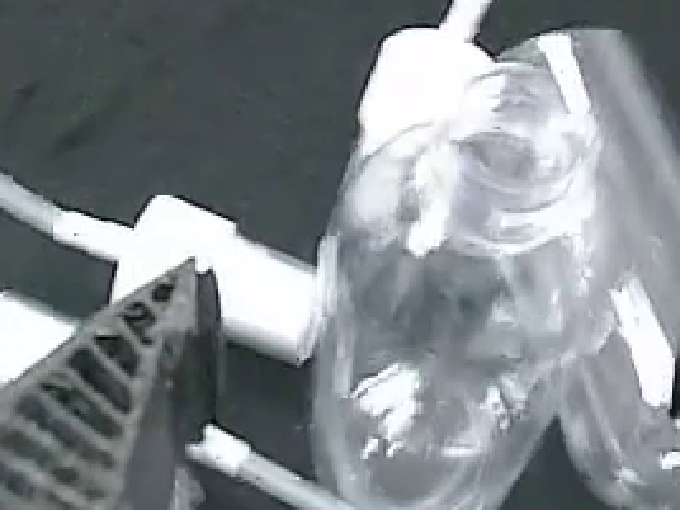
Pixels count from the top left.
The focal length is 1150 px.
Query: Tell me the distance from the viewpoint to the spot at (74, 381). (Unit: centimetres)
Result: 11.3 cm
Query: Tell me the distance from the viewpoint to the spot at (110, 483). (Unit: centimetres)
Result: 10.2 cm
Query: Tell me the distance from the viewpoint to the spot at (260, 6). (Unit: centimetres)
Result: 28.5 cm
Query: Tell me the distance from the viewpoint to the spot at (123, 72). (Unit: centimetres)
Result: 27.2 cm
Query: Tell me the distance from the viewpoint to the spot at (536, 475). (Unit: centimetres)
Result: 23.3 cm
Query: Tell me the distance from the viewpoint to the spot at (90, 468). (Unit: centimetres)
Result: 10.3 cm
